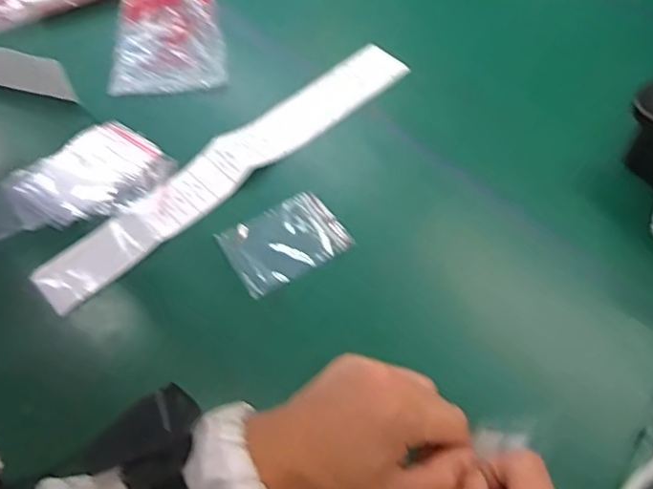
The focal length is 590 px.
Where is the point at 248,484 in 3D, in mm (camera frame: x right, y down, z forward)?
(-43, 131, 321)

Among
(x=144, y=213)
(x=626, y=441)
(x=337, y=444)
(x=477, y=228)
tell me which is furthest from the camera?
(x=477, y=228)

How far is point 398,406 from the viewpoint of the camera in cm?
32.5

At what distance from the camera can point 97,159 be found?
59.4 centimetres

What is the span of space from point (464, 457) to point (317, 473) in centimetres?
8.5

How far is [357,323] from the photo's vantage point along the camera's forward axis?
54.2 cm

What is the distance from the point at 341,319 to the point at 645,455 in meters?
0.249

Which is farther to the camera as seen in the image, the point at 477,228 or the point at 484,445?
the point at 477,228

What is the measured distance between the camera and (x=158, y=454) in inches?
12.64

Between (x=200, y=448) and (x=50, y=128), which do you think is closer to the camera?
(x=200, y=448)

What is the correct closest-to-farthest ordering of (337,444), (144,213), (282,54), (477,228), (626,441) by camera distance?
(337,444) → (626,441) → (144,213) → (477,228) → (282,54)

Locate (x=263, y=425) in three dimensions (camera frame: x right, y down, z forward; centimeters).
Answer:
(-3.7, 10.6, 34.5)

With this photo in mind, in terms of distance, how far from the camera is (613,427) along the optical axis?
44.5 centimetres

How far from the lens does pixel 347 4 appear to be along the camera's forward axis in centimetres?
80.1

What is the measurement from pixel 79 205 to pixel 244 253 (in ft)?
0.546

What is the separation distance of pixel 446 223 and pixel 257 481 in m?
0.367

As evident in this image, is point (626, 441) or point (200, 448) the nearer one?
point (200, 448)

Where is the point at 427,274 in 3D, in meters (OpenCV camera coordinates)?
(0.097, 0.029, 0.575)

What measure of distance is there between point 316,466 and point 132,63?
0.512 m

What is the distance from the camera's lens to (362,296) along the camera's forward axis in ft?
1.817

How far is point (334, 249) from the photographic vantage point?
529 mm

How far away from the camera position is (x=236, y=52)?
31.62 inches

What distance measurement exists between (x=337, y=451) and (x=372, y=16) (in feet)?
2.069
